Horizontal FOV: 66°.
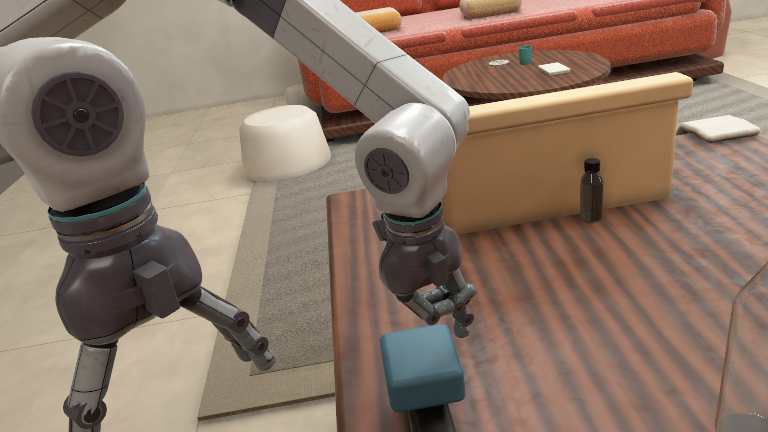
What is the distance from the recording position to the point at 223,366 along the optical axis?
205.3 centimetres

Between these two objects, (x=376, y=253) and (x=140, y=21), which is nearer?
(x=376, y=253)

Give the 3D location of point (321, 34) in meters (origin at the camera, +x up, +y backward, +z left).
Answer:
(0.181, -0.594, 0.062)

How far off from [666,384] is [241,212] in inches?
108.25

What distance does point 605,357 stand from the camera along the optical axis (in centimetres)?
81.5

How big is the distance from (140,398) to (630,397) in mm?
1725

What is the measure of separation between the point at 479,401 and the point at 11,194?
166.46 inches

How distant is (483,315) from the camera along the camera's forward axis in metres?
0.935

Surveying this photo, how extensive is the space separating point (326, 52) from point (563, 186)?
69.5 centimetres

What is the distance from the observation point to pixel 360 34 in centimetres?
59.5

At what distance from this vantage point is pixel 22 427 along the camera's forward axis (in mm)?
1949

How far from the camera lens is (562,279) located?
3.255 ft

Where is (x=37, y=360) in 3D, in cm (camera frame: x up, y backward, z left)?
(-55.1, -227.4, 132.1)

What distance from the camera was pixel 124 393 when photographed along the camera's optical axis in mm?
2031

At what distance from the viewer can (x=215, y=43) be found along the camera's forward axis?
522.3 centimetres

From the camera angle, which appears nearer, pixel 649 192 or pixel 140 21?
pixel 649 192

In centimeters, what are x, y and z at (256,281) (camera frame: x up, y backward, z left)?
(-27.8, -253.1, 54.1)

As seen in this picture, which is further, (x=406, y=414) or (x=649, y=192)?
(x=649, y=192)

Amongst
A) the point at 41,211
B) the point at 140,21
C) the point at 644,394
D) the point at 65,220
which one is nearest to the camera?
the point at 65,220

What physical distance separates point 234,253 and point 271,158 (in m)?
0.835

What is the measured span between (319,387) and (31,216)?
2.659 metres

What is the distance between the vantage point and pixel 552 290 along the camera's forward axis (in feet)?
3.178

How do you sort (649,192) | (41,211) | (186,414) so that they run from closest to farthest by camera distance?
1. (649,192)
2. (186,414)
3. (41,211)
